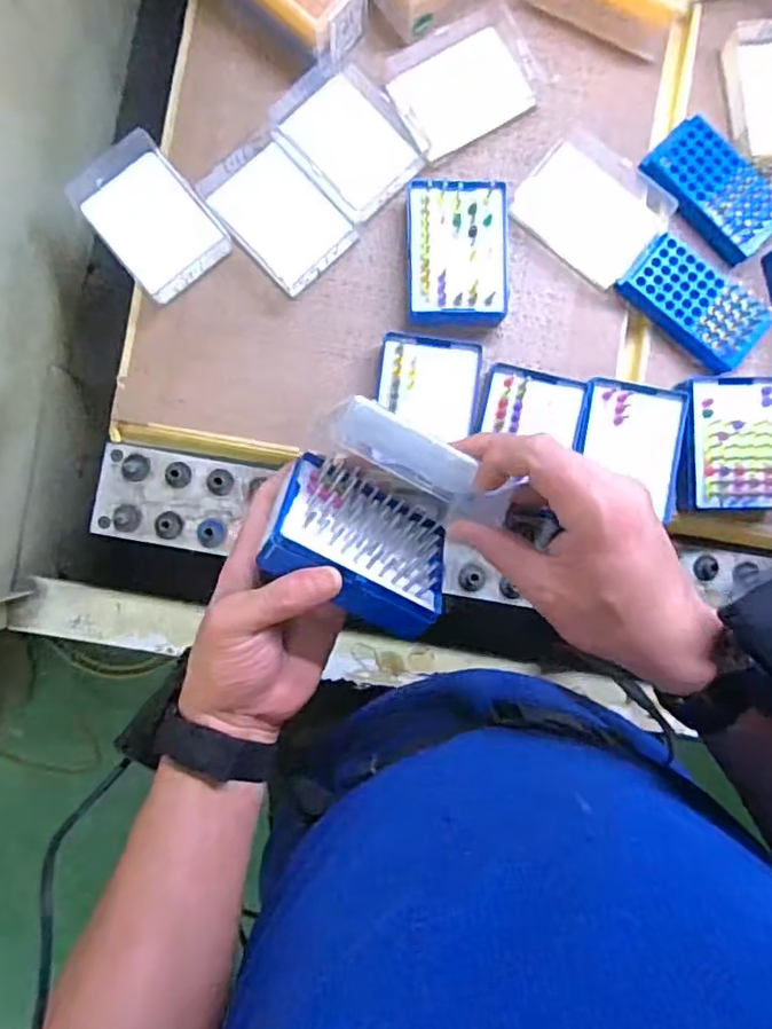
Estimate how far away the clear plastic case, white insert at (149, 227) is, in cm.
52.9
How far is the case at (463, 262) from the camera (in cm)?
52.7
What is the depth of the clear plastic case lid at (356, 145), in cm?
53.3
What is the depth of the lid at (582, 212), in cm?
54.0
